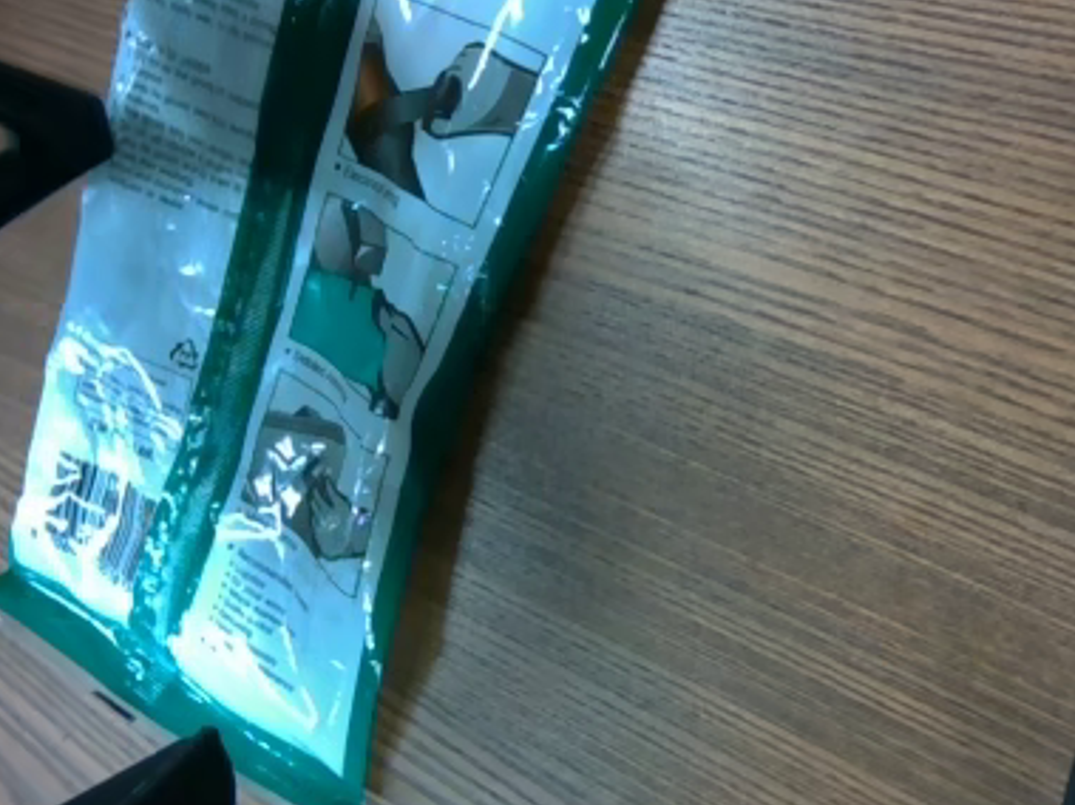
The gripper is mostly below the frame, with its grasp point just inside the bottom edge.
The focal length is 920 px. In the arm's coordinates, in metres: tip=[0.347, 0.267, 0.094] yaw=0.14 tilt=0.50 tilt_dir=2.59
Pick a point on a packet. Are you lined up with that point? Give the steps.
Packet: pixel (355, 80)
Spot straight below the gripper: (844, 562)
Gap right in the image ≈ -0.117 m
Gap up in the image ≈ 0.107 m
Image right, in the arm's axes = (cos(yaw), sin(yaw)) = (cos(0.14), sin(0.14)) = (0.990, 0.140)
Image up, in the arm's axes = (-sin(yaw), cos(yaw)) = (-0.140, 0.990)
Move = gap right × image right + gap up × image up = -0.117 × (0.990, 0.140) + 0.107 × (-0.140, 0.990) = (-0.131, 0.090) m
Target = tip + move = (0.347, 0.267) + (-0.131, 0.090) = (0.216, 0.357) m
Distance to move = √((-0.131)² + 0.090²) = 0.159 m
Lined up (within 0.02 m)? 0.159 ≥ 0.02, so no
